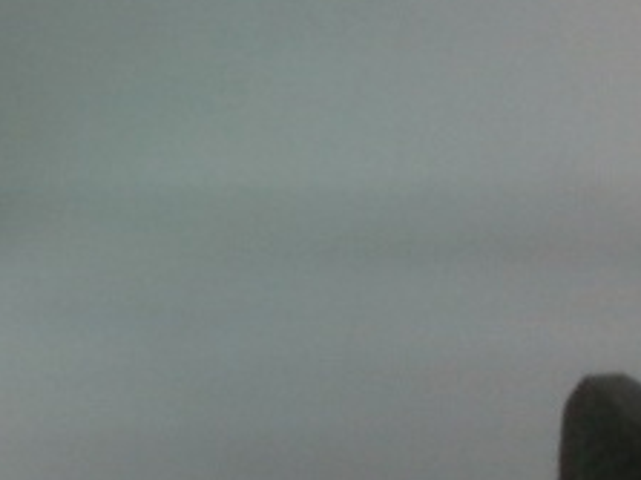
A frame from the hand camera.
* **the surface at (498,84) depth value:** 15in.
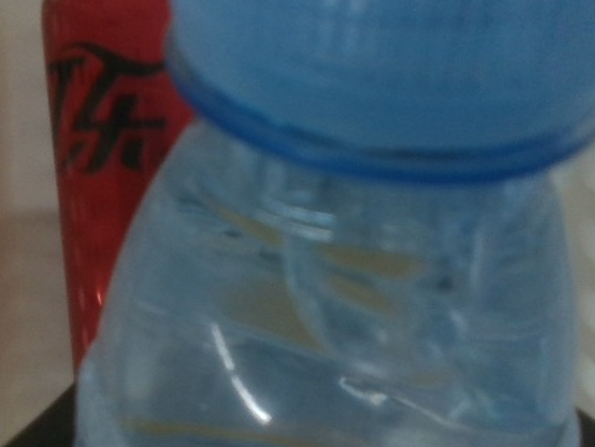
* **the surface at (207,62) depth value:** 10in.
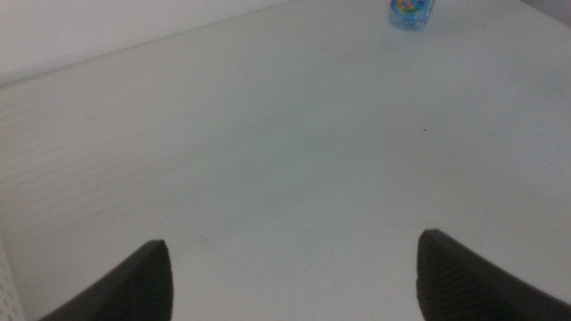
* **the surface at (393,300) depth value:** 14in.
